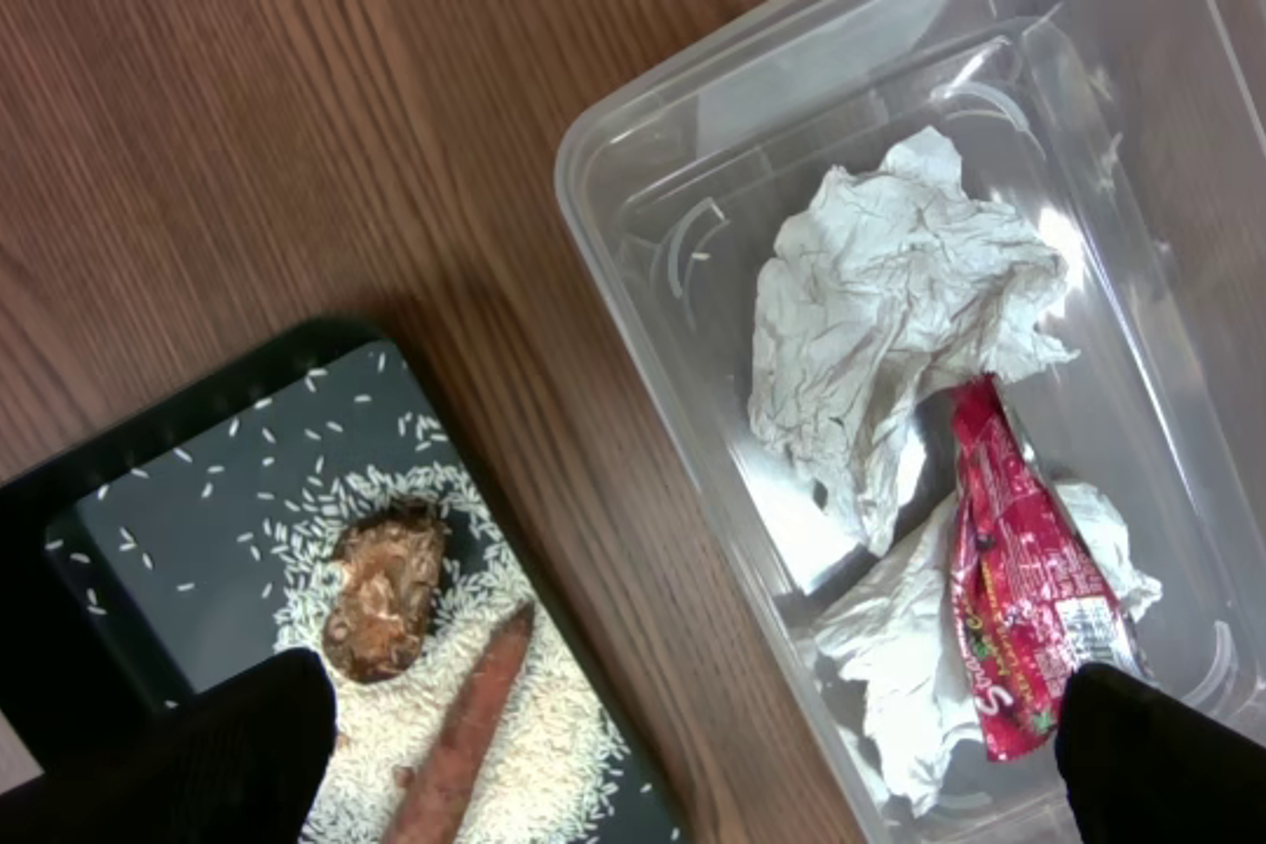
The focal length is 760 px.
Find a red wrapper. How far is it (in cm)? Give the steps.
Position in the image: (1037, 613)
Opposite edges: (950, 580), (1084, 545)
Apparent span = sqrt((1084 - 950)**2 + (580 - 545)**2) = 138 px
Actual span ~ 4.8 cm
Distance = focal length * actual span / apparent span = 760 * 4.8 / 138 = 26.4 cm
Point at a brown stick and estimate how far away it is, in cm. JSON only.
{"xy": [432, 807], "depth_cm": 28.7}
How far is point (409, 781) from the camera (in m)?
0.31
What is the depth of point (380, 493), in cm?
29.7
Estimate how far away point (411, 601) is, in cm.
28.6
